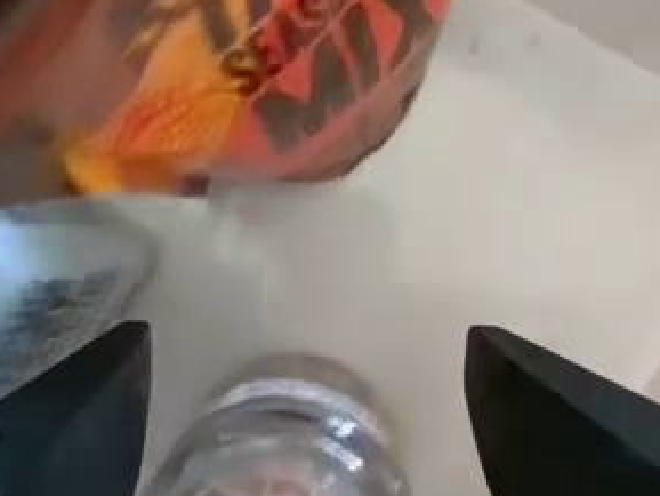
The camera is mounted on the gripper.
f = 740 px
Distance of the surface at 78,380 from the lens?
Around 8.2 centimetres.
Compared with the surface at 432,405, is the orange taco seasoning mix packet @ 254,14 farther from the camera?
No.
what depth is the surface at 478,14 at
Around 15.7 centimetres.
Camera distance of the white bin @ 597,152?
Around 15.6 centimetres.
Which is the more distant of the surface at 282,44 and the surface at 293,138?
The surface at 293,138.
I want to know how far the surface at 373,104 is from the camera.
Around 12.4 centimetres.
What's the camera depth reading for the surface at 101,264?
Around 12.0 centimetres.
